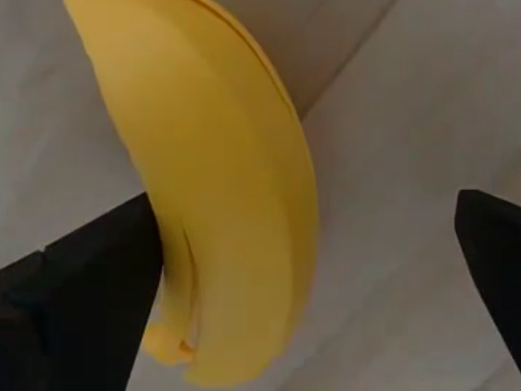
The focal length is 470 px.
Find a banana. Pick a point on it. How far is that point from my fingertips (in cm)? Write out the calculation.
Where the fingertips would meet: pixel (316, 217), depth ~ 11.0 cm
Banana: pixel (200, 107), depth ~ 8.5 cm
Forward = object depth - fingertip depth = 8.5 - 11.0 = -2.5 cm
Right of the fingertips ~ -2.3 cm
Down from the fingertips ~ -2.4 cm
Total distance = sqrt(forward**2 + right**2 + down**2) = sqrt((-2.5)**2 + (-2.3)**2 + (-2.4)**2) = 4.2 cm
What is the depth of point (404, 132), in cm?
11.7
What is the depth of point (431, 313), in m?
0.14
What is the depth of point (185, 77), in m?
0.08
